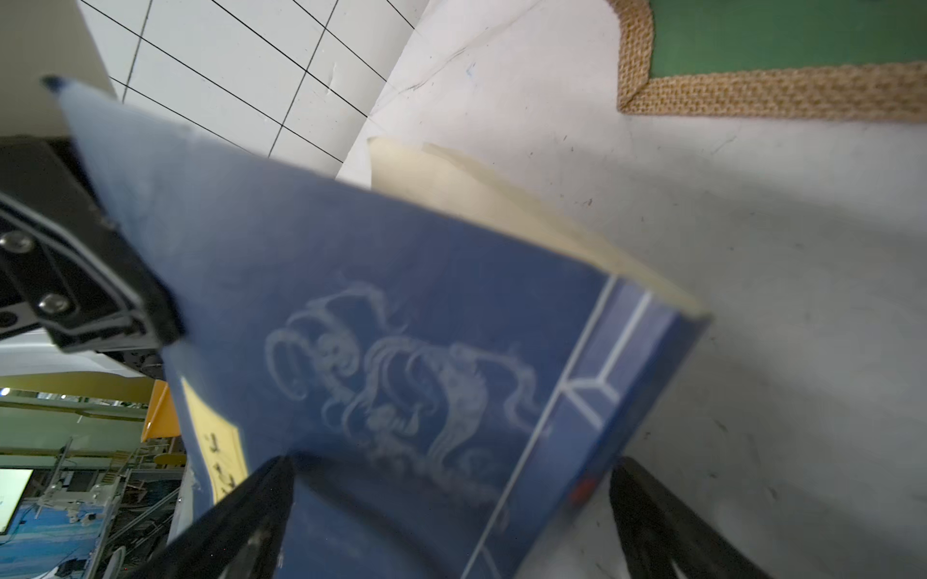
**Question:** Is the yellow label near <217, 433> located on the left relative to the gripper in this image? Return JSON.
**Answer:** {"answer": true}

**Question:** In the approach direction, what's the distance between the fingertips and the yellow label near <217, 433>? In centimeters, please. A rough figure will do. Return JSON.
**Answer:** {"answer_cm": 1}

